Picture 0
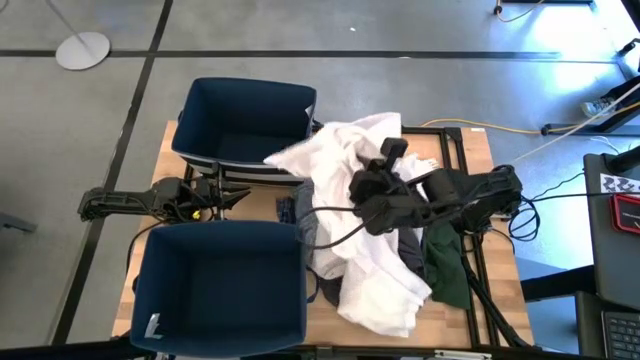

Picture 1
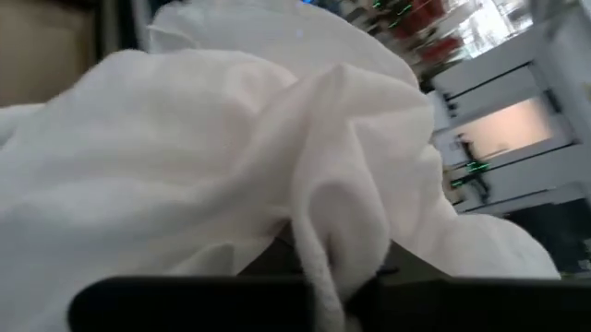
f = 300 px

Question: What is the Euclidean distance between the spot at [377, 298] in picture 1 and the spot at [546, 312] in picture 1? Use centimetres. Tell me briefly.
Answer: About 2.9 cm apart.

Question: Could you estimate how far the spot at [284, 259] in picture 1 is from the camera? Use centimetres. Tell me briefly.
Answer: Close to 6.4 cm.

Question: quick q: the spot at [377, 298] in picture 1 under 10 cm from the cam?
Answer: yes

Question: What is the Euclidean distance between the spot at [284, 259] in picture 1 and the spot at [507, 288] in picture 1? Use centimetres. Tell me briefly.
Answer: Around 4.1 cm, point to point.

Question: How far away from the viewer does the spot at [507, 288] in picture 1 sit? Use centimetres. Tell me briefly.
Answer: 3.5 cm or so.

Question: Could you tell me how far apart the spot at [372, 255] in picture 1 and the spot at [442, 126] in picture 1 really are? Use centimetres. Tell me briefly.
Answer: It comes to 314.9 cm.

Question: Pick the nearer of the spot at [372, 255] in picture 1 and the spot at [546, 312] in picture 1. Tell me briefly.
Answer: The spot at [546, 312] in picture 1.

